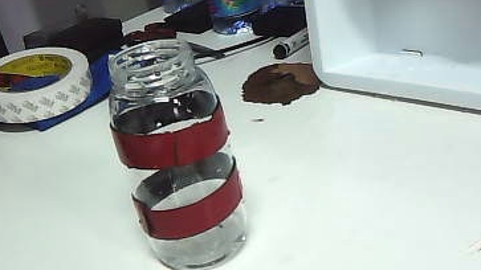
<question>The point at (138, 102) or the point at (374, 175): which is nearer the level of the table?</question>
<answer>The point at (374, 175)</answer>
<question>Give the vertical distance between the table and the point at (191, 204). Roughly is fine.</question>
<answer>0.05 m</answer>
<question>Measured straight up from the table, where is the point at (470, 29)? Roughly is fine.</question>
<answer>0.05 m</answer>
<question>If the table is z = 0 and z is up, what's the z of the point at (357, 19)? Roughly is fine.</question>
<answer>0.06 m</answer>
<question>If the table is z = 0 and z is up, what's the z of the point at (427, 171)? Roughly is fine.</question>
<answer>0.00 m</answer>
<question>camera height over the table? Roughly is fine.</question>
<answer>0.23 m</answer>
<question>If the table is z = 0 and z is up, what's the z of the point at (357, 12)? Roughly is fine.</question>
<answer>0.06 m</answer>
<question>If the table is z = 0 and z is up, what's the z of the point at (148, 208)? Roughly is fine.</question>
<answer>0.05 m</answer>
